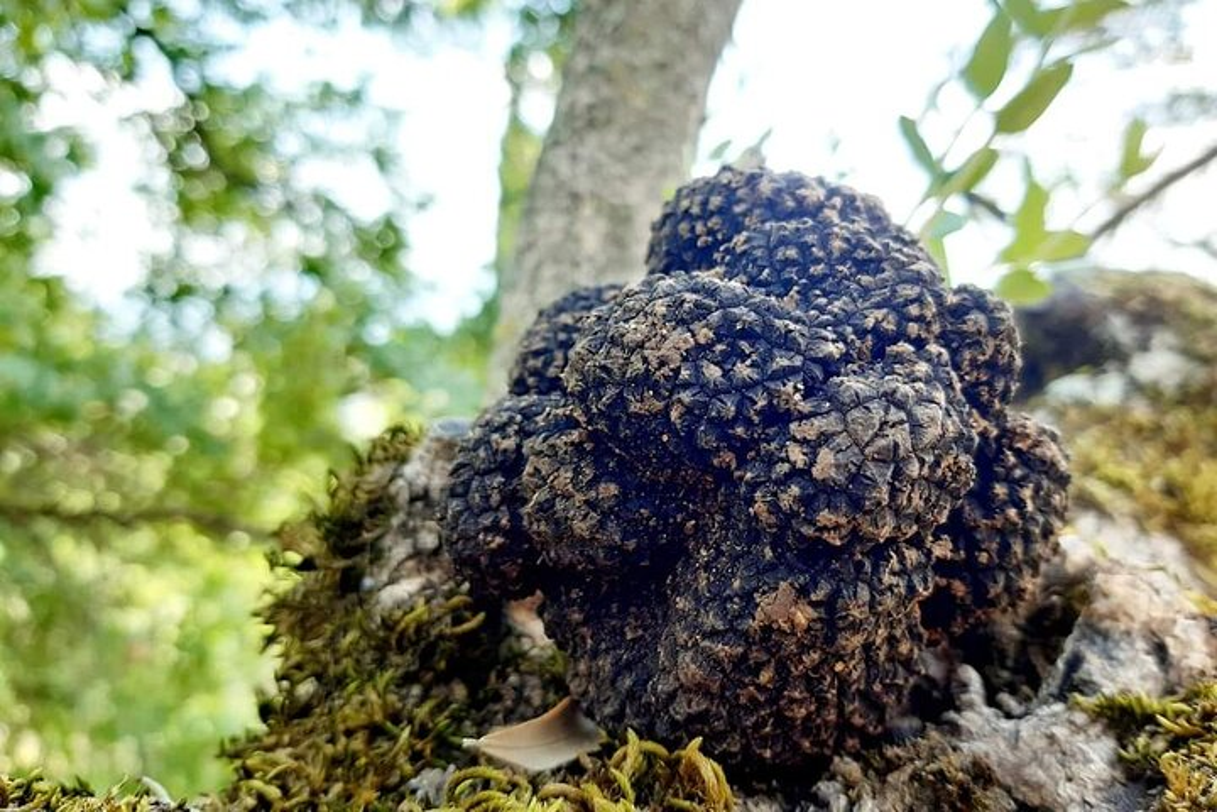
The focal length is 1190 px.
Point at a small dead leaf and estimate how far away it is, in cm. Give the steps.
Pixel: (541, 740)
Edge pixels: (465, 748), (599, 728)
Size in pixels = sqrt((599 - 465)^2 + (748 - 728)^2) = 135 px
Real size: about 1.5 cm
Depth = focal length * real size / size in pixels = 1190 * 1.5 / 135 = 13.2 cm
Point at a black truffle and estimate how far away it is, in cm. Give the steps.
Pixel: (761, 474)
Edge pixels: (548, 626), (1004, 307)
Size in pixels = sqrt((1004 - 548)^2 + (626 - 307)^2) = 557 px
Real size: about 6.2 cm
Depth = focal length * real size / size in pixels = 1190 * 6.2 / 557 = 13.2 cm
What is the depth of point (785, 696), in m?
0.126
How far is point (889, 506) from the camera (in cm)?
12.2
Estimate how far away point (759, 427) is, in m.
0.127
